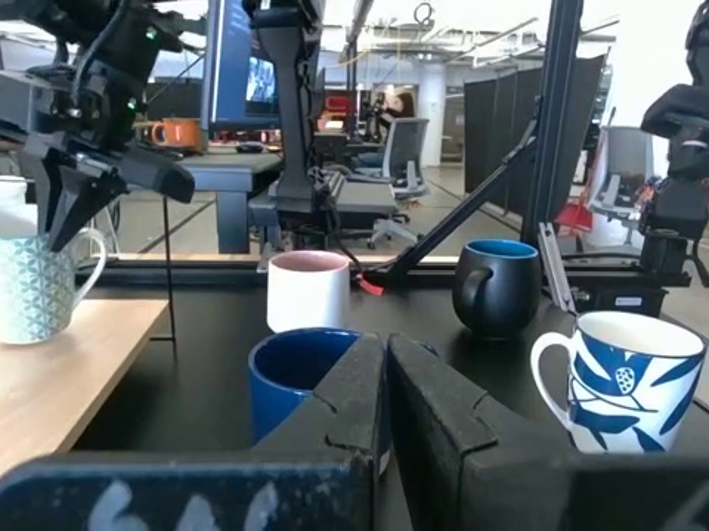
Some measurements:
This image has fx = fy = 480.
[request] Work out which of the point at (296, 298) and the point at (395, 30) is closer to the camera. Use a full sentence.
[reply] Of the point at (296, 298) and the point at (395, 30), the shallower in depth is the point at (296, 298).
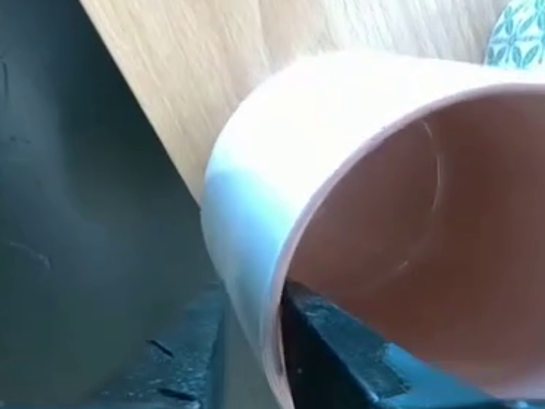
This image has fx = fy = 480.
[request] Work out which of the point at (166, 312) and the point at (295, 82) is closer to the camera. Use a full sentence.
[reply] Of the point at (166, 312) and the point at (295, 82), the shallower in depth is the point at (295, 82).
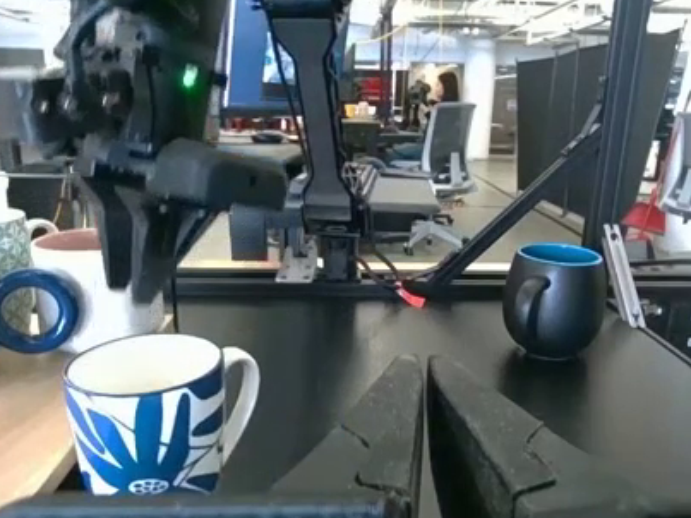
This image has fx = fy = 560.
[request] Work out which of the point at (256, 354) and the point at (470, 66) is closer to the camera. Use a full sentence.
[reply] Of the point at (256, 354) and the point at (470, 66), the shallower in depth is the point at (256, 354).
